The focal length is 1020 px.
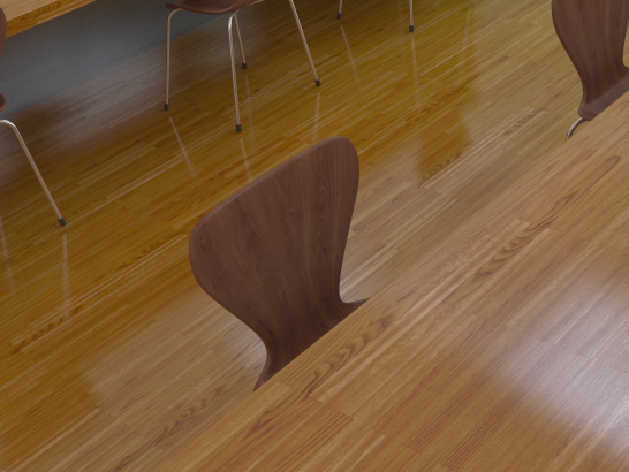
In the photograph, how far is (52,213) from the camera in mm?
3006

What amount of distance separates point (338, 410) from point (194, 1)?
2.39 meters

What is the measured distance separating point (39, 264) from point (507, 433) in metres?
1.84

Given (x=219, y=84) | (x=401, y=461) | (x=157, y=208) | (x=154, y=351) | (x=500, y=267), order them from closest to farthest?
1. (x=401, y=461)
2. (x=500, y=267)
3. (x=154, y=351)
4. (x=157, y=208)
5. (x=219, y=84)

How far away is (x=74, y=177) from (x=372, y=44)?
52.1 inches

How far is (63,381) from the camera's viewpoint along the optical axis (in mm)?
2327

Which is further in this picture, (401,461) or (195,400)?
(195,400)

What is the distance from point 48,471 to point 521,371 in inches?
45.7

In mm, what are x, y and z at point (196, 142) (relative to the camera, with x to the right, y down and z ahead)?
(-386, -307, 3318)

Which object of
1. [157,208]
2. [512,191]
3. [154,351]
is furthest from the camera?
[157,208]

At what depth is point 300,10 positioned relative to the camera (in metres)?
4.30

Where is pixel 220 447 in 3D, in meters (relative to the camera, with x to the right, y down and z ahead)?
(-0.11, 0.25, 1.23)

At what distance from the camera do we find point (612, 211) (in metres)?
1.59

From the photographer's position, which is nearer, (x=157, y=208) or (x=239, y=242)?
(x=239, y=242)

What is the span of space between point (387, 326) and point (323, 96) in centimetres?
221

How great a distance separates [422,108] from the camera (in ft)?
11.0

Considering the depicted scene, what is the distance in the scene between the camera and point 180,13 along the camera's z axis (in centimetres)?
417

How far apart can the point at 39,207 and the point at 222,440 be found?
6.46ft

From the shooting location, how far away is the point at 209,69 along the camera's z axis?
3.85m

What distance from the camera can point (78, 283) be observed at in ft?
8.75

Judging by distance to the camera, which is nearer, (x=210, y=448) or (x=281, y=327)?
(x=210, y=448)

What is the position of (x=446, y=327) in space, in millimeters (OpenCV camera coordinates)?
(173, 120, 1385)

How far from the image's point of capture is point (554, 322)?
1374 mm
